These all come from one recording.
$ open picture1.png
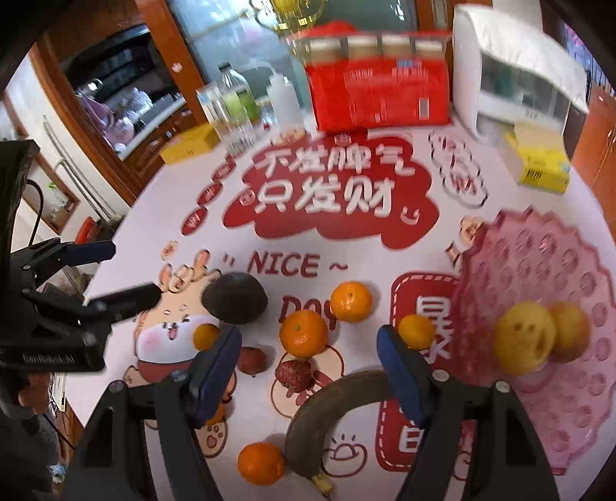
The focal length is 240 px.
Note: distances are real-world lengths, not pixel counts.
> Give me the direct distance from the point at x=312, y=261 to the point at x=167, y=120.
roughly 1.647 m
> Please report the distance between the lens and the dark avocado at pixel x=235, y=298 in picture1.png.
Roughly 0.224 m from the viewpoint.
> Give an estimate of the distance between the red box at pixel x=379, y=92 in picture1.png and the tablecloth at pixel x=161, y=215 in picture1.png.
I'd say 0.493 m.
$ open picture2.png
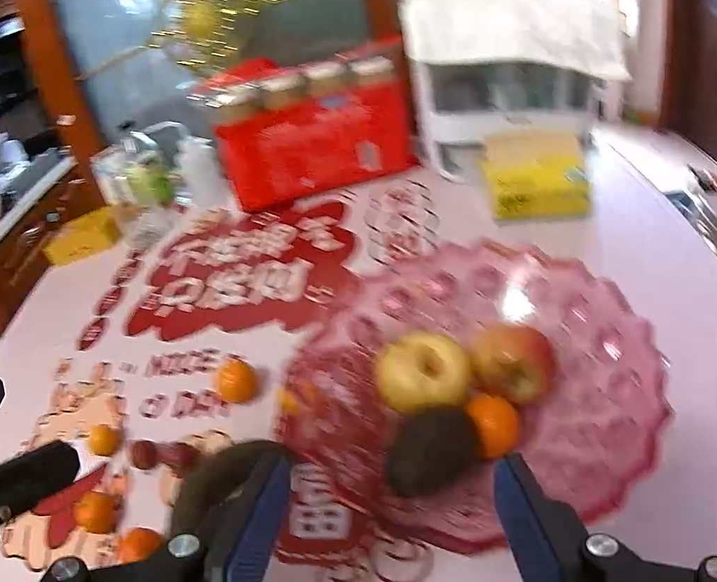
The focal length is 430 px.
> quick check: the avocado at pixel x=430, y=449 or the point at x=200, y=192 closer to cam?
The avocado at pixel x=430, y=449.
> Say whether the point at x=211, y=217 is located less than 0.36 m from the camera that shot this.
no
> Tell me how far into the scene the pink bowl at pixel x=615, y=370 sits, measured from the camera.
Its depth is about 0.280 m.
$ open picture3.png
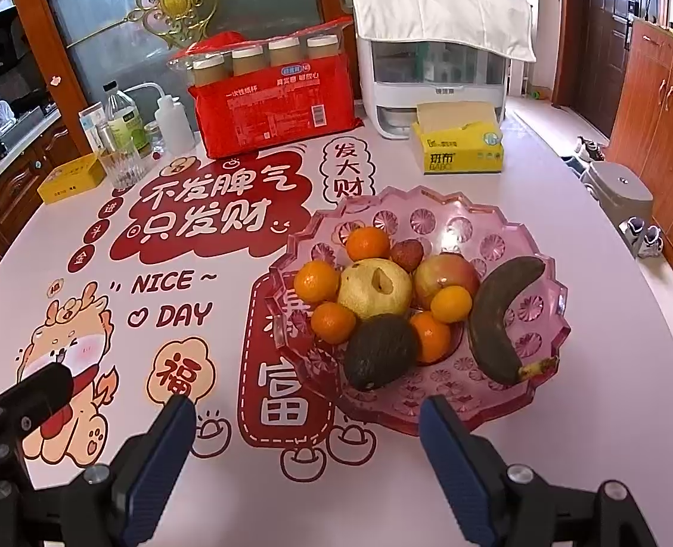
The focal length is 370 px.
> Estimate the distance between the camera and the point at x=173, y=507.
0.248 m, roughly.
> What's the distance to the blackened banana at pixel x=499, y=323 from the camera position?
The depth is 0.277 m.
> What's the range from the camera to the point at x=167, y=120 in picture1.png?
1.167 m or so.
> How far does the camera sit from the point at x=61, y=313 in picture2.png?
Close to 0.598 m.
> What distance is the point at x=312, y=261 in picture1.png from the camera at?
0.277 m or so.
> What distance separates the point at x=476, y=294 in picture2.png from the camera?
It's about 0.380 m away.
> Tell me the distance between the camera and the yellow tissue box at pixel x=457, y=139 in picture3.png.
Looks like 0.508 m.
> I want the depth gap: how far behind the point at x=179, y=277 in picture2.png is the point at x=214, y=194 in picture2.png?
Just about 0.153 m.
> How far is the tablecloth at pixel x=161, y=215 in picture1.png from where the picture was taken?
Estimated at 0.419 m.
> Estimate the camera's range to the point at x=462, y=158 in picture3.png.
0.512 m.
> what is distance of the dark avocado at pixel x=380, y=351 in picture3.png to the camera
0.270 m from the camera.
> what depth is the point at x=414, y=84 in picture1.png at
The point at x=414, y=84 in picture1.png sits about 0.303 m away.
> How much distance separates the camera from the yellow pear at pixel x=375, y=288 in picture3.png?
Looks like 0.325 m.
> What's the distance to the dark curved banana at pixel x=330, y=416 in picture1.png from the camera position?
About 0.166 m from the camera.
